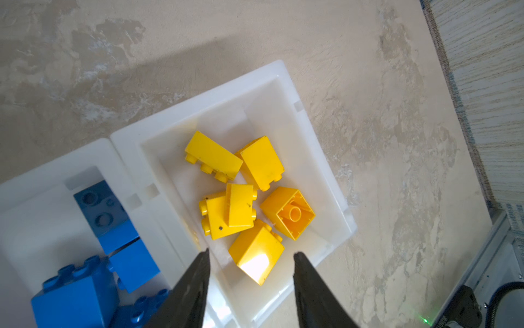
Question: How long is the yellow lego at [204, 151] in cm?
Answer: 4.6 cm

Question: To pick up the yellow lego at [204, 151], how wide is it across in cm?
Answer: 2.5 cm

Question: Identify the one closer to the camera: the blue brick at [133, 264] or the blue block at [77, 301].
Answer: The blue block

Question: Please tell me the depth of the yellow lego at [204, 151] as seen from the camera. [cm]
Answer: 15.5 cm

